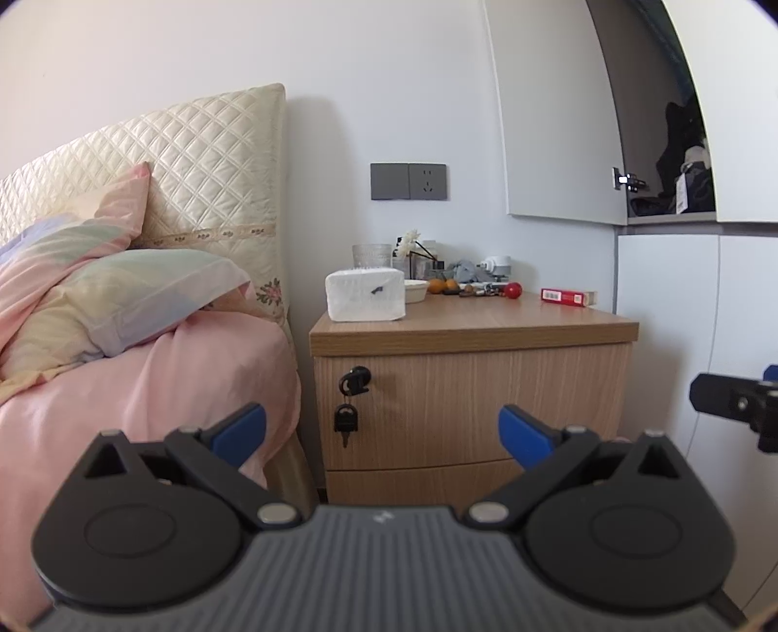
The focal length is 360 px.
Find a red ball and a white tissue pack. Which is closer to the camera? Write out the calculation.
Red ball: at (511, 290), depth ≈ 59.8 cm
White tissue pack: at (363, 292), depth ≈ 40.1 cm
Comparison: 40.1 < 59.8
Closer to the camera: white tissue pack
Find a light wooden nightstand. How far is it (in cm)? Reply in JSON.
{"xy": [444, 367], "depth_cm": 37.7}
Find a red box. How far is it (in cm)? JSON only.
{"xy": [565, 297], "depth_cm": 51.9}
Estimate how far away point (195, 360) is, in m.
0.356
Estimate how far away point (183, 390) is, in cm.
29.9
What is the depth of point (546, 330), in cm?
36.8
